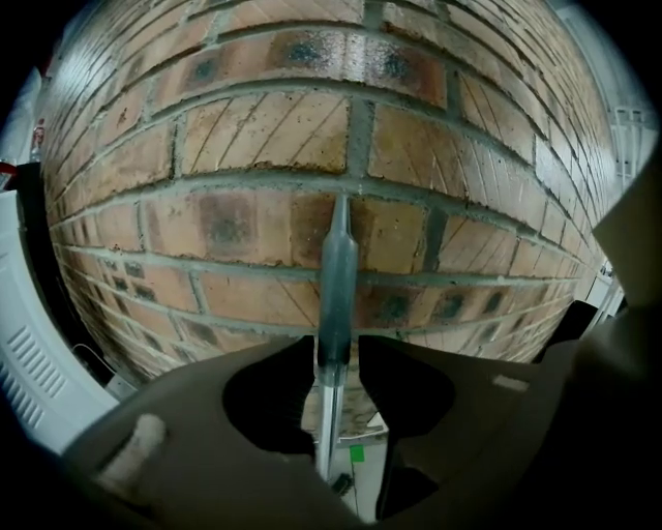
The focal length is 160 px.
Input: Locate the brick wall with one point.
Output: (259, 135)
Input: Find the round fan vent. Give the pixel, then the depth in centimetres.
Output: No round fan vent in this image
Input: If I drew a straight line from the spot at (422, 258) to the spot at (454, 186), how long would it be? (Unit: centimetres) Just the number.
Output: 5.7
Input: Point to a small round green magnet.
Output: Not in view
